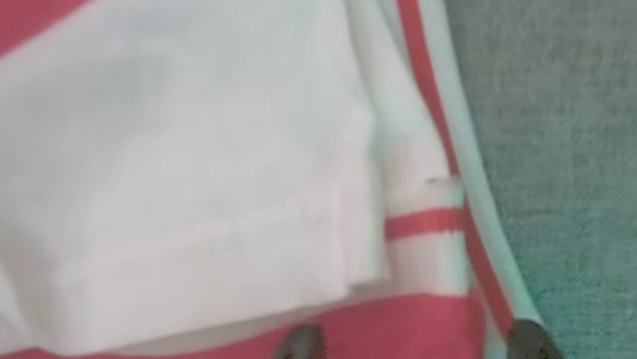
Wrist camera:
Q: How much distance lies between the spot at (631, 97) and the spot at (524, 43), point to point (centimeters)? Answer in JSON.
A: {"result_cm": 2.0}
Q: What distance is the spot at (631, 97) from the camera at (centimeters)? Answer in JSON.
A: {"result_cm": 9.7}
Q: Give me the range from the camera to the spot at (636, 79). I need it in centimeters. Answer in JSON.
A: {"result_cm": 9.7}
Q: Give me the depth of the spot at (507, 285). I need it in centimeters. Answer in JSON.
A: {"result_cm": 10.4}
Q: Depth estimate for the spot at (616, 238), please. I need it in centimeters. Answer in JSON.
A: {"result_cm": 9.7}
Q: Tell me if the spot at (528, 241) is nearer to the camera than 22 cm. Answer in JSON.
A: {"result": true}
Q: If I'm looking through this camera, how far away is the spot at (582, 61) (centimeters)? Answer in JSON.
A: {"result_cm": 9.9}
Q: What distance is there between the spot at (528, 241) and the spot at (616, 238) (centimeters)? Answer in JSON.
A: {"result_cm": 1.5}
